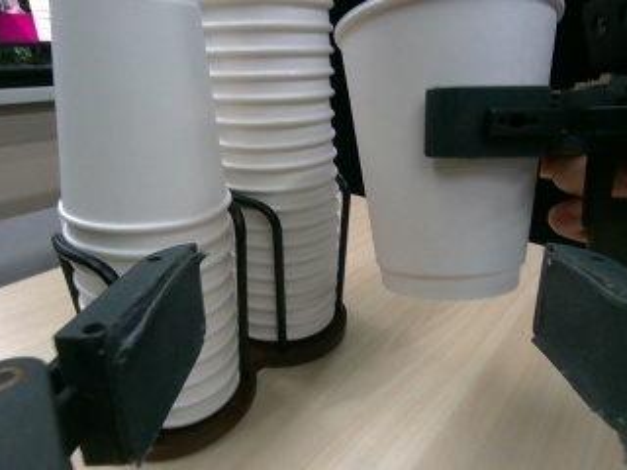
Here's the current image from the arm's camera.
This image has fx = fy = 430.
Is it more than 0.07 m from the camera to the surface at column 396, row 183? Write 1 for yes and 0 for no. 1
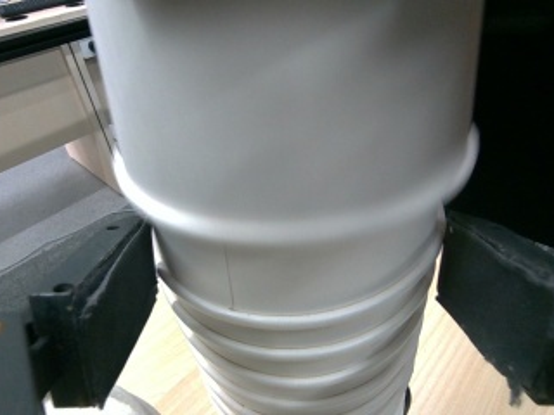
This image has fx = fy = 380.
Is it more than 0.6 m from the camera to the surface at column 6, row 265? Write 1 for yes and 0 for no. 1
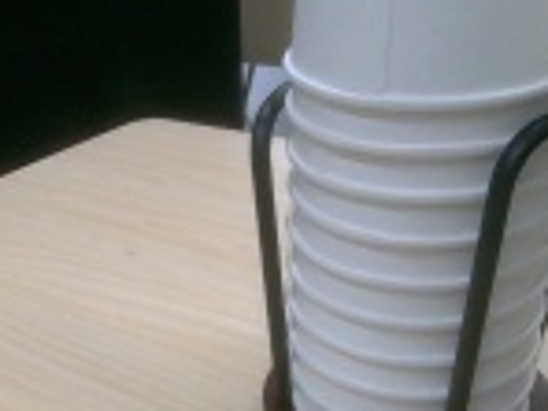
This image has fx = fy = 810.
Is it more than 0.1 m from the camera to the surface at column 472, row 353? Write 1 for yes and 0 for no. 1
